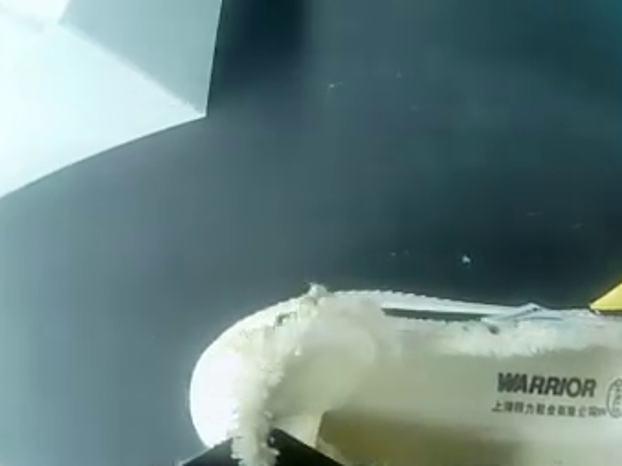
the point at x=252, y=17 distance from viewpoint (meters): 0.29
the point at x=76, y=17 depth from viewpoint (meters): 0.16
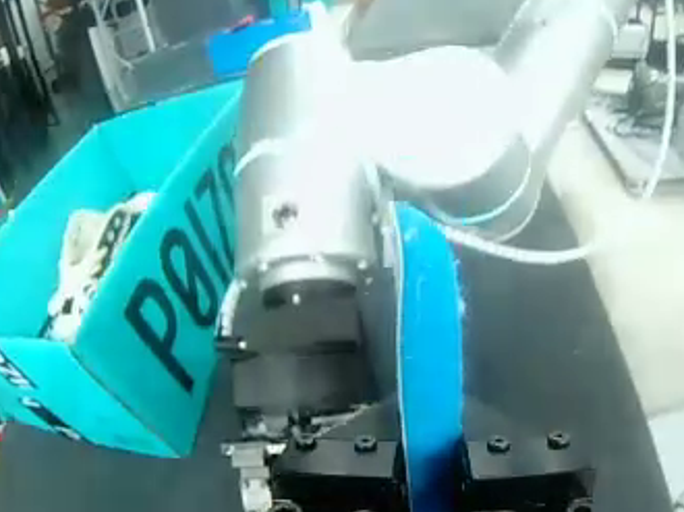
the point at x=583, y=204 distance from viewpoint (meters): 1.42
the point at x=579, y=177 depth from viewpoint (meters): 1.54
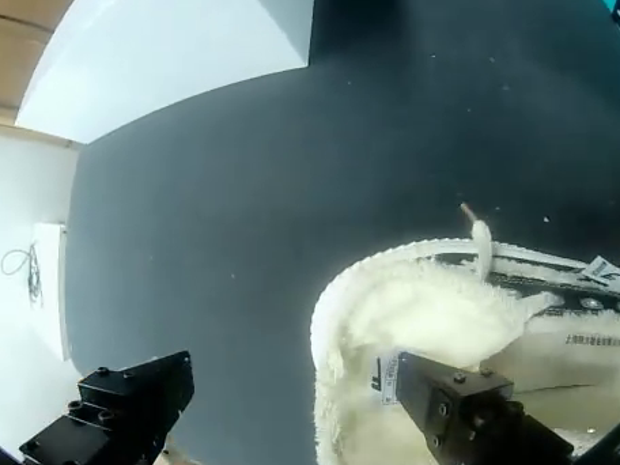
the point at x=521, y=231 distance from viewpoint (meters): 0.15
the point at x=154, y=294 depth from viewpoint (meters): 0.25
